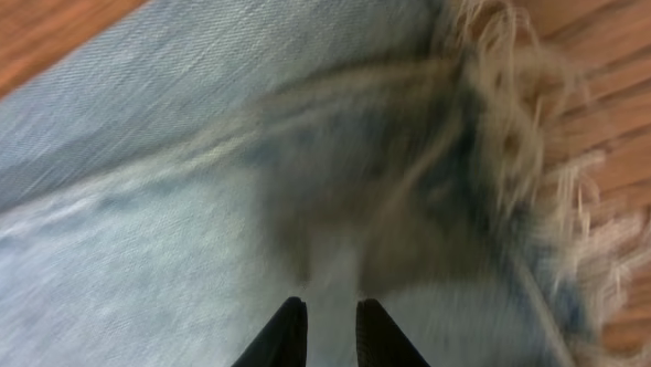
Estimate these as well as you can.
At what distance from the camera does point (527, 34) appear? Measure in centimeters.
About 7.8 centimeters.

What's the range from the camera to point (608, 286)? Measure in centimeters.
About 9.4 centimeters.

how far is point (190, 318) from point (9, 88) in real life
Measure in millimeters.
About 92 millimeters.

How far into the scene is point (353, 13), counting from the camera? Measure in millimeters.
About 84 millimeters.

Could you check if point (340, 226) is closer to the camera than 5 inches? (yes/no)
Yes.

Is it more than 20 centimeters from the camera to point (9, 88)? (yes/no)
No.

